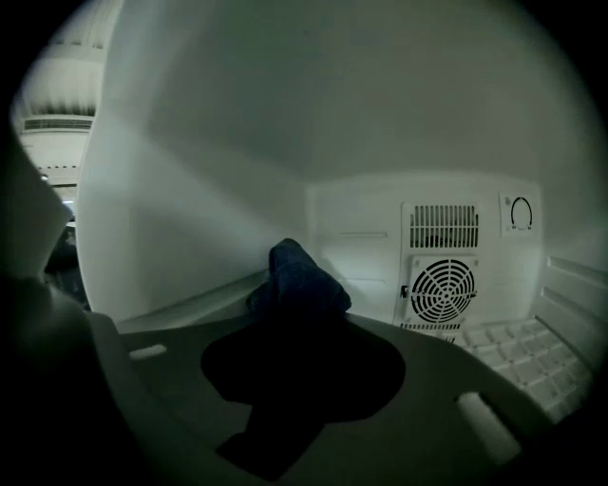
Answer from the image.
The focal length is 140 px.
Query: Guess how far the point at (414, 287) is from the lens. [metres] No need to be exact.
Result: 0.14 metres
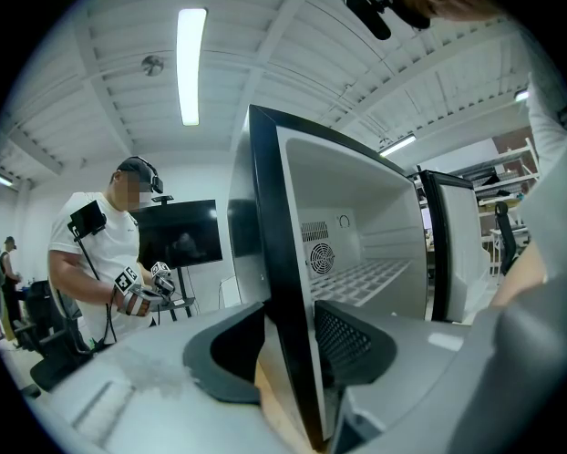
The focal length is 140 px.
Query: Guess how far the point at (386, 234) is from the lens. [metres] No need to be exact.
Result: 0.34 metres
